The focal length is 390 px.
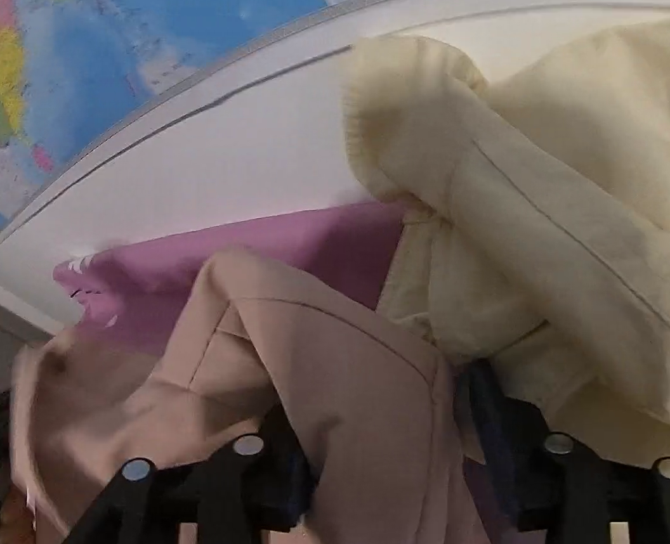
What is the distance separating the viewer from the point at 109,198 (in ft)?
0.988

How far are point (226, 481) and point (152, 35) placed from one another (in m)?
0.185

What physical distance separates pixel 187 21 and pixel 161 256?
0.753 ft

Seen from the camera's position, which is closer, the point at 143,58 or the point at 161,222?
the point at 143,58

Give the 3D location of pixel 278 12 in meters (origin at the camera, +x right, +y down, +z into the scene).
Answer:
(-0.027, -0.103, 0.132)

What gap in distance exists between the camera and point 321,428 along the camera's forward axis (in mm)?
81

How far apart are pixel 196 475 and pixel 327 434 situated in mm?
30

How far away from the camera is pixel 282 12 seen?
13.1cm

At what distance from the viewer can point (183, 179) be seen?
0.253 metres

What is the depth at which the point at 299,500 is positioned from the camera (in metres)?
0.067

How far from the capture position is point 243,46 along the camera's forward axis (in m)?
0.151

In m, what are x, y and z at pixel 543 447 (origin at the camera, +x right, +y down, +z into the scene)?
(0.040, 0.035, 0.064)

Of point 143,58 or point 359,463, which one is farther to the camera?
point 143,58

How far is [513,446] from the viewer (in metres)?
0.067

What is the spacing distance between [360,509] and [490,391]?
4.1 cm

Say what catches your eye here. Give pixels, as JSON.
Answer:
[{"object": "cream garment", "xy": [653, 194]}]

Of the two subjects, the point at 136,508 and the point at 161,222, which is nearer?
the point at 136,508

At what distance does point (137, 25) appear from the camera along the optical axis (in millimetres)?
142
